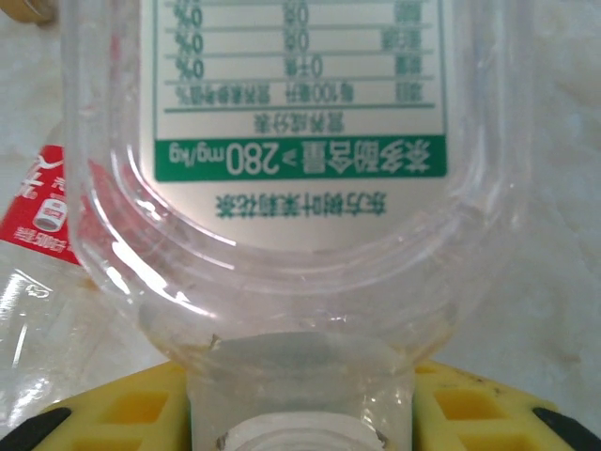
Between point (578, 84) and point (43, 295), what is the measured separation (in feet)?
1.139

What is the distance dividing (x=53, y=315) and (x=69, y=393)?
4.2 centimetres

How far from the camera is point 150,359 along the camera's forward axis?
191mm

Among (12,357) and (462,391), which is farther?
(12,357)

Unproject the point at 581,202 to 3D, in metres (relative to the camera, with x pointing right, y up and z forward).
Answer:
(0.162, 0.016, 0.211)

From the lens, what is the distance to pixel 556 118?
0.228 metres

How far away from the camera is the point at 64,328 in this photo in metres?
0.195

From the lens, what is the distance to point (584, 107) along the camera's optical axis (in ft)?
0.753

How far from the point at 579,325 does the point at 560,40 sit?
0.614ft

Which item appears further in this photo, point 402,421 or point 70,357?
point 70,357

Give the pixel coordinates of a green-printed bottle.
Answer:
(300, 140)

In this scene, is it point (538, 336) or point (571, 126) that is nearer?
point (538, 336)

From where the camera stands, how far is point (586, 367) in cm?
18.5

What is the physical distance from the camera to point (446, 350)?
18.8 cm

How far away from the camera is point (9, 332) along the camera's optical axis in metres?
0.196

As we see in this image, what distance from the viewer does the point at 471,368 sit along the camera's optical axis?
0.186m

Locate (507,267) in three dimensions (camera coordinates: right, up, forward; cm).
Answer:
(11.3, -2.1, 20.1)

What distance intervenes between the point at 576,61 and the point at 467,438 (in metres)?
0.280
